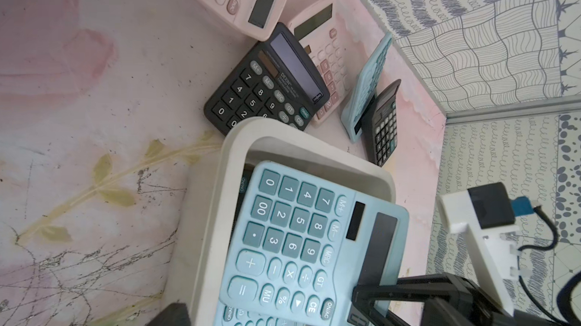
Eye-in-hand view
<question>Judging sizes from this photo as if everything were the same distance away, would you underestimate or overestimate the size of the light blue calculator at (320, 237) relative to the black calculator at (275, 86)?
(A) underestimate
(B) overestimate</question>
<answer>(B)</answer>
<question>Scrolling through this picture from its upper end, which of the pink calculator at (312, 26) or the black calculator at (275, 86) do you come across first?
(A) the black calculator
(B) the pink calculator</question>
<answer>(B)</answer>
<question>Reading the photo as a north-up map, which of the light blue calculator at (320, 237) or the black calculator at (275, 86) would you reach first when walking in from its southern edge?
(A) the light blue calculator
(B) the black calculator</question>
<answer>(A)</answer>
